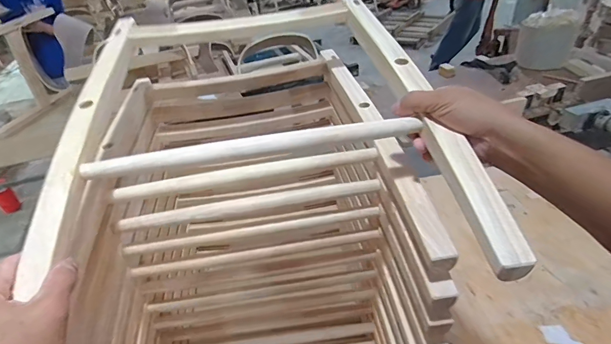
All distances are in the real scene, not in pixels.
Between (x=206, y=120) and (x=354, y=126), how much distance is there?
50.1 cm

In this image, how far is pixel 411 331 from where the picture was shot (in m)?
0.51

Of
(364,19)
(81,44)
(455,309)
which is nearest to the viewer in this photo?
(364,19)

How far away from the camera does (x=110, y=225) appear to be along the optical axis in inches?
20.23

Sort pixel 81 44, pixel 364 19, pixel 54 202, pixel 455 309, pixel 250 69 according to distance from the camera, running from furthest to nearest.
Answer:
pixel 250 69
pixel 81 44
pixel 455 309
pixel 364 19
pixel 54 202

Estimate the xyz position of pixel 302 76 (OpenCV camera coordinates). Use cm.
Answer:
(-1.1, -21.0, 83.2)

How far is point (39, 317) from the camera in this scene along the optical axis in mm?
273

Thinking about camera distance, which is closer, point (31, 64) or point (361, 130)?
point (361, 130)

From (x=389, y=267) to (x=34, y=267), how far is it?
0.46 meters

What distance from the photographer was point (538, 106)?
1.51m

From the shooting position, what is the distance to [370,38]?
1.932 feet

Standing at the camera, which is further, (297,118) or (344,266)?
(297,118)

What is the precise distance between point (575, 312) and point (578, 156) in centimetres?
56.0

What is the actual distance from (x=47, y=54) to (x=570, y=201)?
281.1cm

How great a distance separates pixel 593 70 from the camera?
1.80 metres

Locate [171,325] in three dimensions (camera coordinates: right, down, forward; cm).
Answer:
(-24.7, 28.0, 66.0)

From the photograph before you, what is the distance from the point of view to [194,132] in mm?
852

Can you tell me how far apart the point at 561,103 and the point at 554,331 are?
105.8 centimetres

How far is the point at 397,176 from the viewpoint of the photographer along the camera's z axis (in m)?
0.49

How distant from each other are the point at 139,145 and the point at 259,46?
1.78m

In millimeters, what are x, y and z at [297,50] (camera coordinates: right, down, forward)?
(-69, -831, 2591)

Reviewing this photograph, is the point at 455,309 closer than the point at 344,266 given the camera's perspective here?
No

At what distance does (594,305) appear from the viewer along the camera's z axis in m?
0.79
